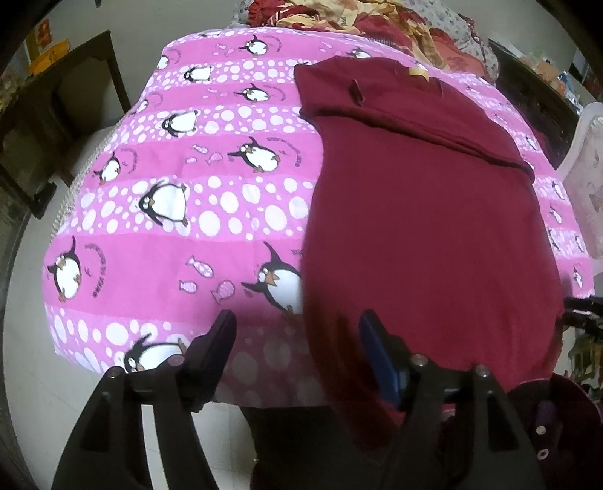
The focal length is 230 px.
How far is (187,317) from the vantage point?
14.7 cm

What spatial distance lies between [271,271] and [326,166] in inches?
4.66

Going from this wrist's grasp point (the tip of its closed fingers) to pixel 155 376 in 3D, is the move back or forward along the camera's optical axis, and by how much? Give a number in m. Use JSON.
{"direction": "back", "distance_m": 0.066}

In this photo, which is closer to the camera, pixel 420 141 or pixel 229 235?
pixel 229 235

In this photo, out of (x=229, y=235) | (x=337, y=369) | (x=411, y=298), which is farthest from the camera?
(x=229, y=235)

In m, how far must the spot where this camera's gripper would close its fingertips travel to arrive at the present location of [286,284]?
0.044

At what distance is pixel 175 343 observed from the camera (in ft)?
0.442

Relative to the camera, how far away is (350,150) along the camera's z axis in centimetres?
22.5

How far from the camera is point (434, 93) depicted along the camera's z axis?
28.5cm

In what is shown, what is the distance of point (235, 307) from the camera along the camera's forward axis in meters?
0.160

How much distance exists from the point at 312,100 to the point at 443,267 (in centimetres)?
24.9

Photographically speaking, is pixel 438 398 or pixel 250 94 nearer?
pixel 438 398

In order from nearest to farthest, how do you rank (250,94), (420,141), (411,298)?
(411,298)
(420,141)
(250,94)

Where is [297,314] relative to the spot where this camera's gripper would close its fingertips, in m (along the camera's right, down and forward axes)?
(0.000, 0.011, 0.034)

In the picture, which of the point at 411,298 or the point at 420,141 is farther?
the point at 420,141

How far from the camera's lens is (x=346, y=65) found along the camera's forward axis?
0.289 metres

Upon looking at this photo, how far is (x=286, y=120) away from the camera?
256 millimetres

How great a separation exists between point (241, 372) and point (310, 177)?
179mm

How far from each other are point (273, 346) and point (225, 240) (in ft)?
0.303

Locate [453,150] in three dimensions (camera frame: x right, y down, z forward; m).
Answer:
(0.221, -0.145, 0.251)

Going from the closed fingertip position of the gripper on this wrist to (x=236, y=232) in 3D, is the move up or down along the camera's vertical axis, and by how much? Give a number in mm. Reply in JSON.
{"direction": "up", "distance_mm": 51}

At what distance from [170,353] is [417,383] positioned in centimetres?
14.7

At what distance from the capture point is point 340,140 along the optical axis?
23.0cm

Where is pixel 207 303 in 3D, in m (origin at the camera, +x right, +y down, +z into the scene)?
(-0.066, 0.037, 0.157)

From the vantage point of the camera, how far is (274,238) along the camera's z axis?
188mm

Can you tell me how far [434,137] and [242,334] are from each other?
32.3 cm

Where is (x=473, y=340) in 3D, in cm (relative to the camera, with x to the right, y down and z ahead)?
(15.5, 7.7, 14.9)
